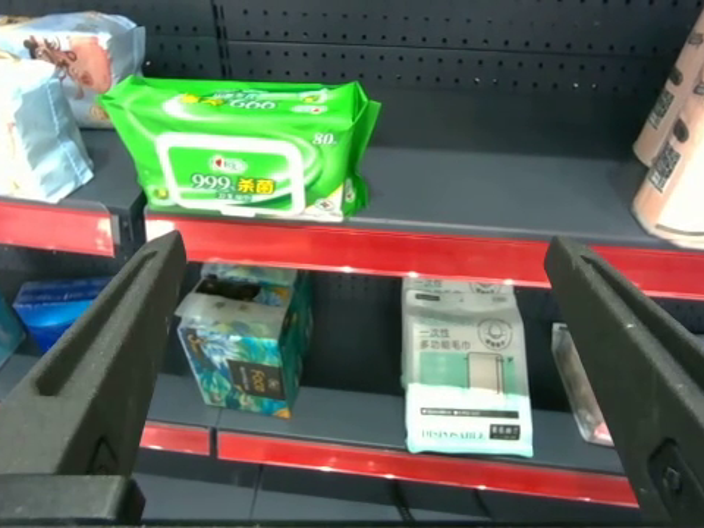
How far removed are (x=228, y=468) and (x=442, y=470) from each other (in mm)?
477

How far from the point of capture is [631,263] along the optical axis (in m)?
0.411

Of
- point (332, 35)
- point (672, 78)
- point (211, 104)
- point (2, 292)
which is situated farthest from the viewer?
point (2, 292)

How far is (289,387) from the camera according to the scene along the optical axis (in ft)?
2.154

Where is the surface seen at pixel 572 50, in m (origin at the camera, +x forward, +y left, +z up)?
(0.582, -0.259, 0.250)

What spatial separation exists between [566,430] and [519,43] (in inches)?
20.90

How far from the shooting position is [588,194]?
464 millimetres

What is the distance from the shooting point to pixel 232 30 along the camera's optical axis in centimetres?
59.3

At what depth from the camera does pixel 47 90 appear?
385mm

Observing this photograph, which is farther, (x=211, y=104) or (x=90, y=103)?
(x=90, y=103)

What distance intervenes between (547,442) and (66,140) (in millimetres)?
697

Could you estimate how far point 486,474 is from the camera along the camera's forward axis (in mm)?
663

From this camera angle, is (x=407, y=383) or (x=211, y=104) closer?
(x=211, y=104)

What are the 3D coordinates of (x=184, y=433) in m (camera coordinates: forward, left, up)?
(0.668, 0.237, -0.239)

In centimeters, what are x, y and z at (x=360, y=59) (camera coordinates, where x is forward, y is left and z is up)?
(60.3, -0.9, 25.3)

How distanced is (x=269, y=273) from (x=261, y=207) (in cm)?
26.8

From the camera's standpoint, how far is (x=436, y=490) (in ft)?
2.935

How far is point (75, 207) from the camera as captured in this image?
0.417m

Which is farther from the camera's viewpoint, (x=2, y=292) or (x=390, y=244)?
(x=2, y=292)

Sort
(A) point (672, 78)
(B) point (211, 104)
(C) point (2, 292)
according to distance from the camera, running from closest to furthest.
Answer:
(B) point (211, 104)
(A) point (672, 78)
(C) point (2, 292)

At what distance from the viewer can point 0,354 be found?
72.1 cm

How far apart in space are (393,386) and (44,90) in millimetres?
581

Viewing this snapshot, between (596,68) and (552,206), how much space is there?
10.12 inches
